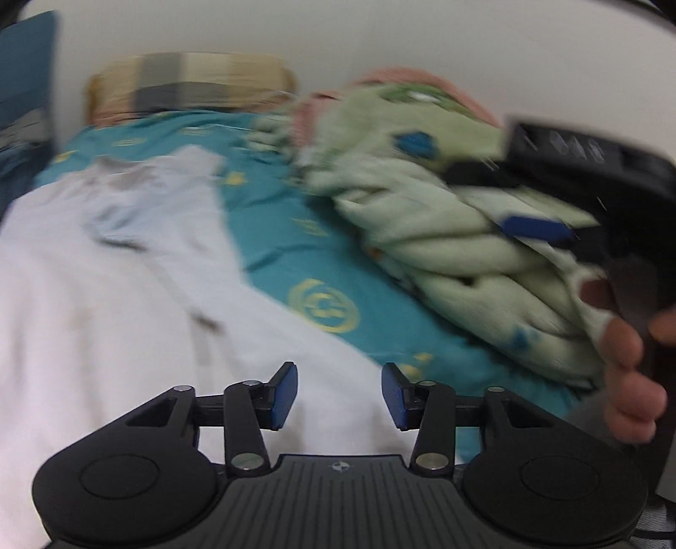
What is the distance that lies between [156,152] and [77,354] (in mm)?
551

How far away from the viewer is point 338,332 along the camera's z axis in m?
0.318

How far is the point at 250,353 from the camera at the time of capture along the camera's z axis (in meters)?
0.229

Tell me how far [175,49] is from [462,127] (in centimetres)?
117.0

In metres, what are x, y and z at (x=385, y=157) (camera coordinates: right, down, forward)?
(0.057, -0.178, 0.380)

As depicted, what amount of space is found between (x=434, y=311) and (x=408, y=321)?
41mm

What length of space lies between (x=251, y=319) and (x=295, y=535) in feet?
0.729

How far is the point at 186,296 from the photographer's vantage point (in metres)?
0.263

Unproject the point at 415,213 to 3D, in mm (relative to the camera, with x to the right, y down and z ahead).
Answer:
(86, -94, 350)

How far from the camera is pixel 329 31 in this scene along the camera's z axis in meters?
1.039

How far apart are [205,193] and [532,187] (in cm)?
41.5

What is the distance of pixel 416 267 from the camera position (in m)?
0.373

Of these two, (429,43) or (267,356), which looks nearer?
(267,356)

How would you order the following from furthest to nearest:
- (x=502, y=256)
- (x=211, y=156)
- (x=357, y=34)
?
(x=357, y=34) > (x=211, y=156) > (x=502, y=256)

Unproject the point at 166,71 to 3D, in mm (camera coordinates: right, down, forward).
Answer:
(-584, -747, 730)

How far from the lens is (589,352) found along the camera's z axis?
27.5cm

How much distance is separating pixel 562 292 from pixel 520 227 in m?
0.154

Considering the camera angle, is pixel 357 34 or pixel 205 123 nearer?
pixel 205 123

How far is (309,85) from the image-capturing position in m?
1.196

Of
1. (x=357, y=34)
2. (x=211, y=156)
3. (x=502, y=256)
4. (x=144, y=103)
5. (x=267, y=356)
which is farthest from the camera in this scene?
(x=357, y=34)

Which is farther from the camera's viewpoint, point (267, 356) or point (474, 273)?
point (474, 273)

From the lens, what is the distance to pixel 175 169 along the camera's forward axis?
42.6 centimetres

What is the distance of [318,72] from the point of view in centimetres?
117.1
